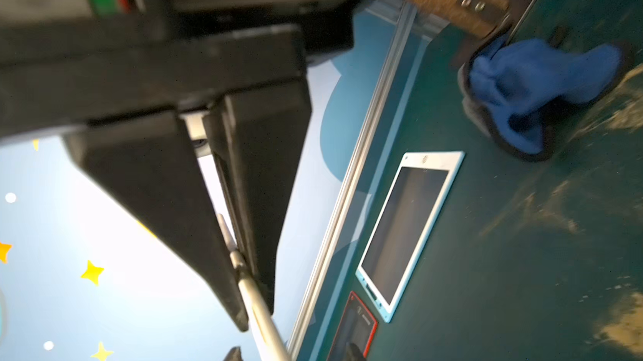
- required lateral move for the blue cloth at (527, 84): Right
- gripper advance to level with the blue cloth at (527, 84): 22.1 cm
